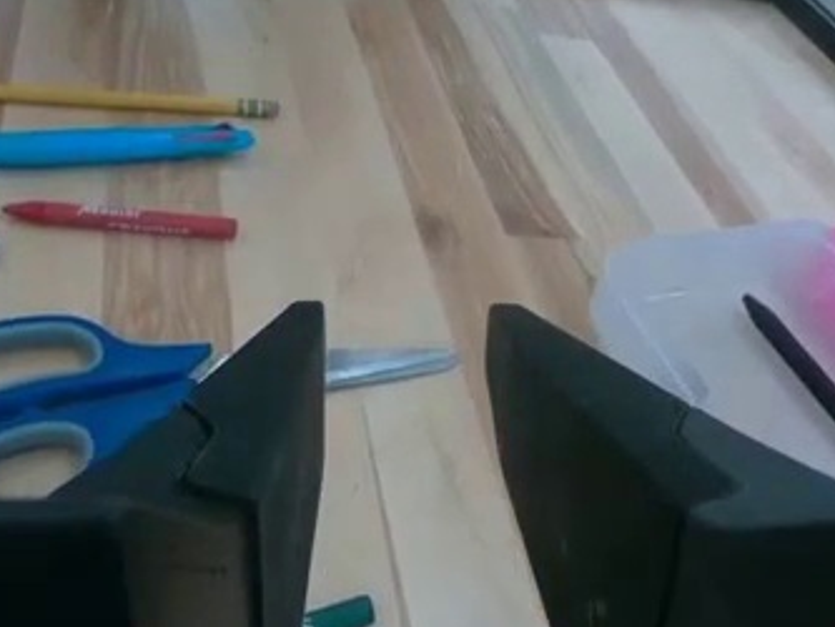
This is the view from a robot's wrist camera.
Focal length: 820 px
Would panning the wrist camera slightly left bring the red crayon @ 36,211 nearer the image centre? yes
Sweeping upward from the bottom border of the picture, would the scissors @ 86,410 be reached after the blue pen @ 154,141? no
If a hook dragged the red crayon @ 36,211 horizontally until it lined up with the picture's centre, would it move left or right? right
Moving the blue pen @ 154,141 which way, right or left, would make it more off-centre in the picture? left
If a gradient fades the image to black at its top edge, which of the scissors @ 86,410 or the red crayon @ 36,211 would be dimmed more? the red crayon
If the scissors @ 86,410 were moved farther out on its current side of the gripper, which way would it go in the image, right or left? left
